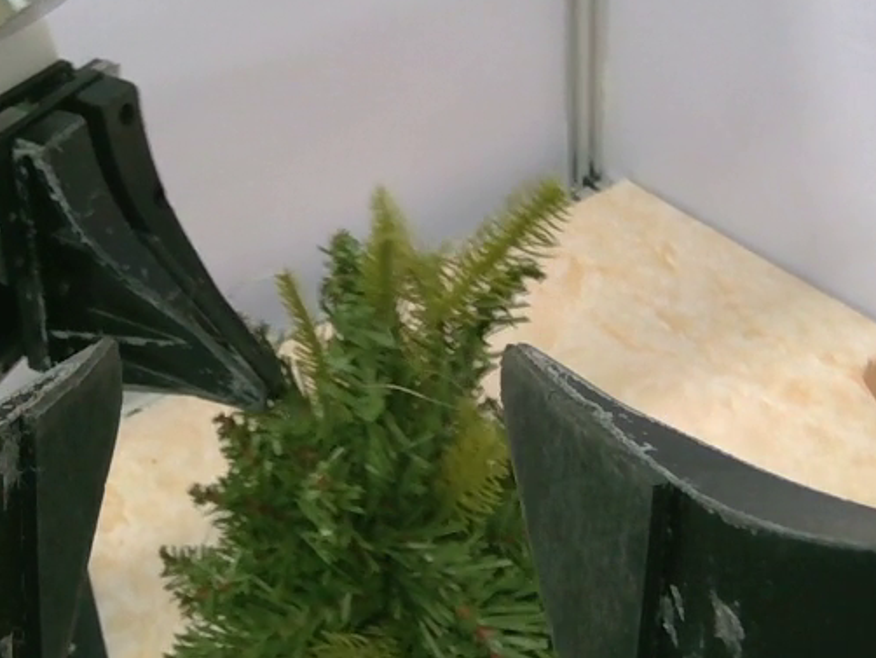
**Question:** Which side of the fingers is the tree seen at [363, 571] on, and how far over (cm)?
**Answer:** right: 1.5 centimeters

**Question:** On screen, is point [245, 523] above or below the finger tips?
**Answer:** below

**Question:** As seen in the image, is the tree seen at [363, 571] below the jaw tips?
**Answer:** yes

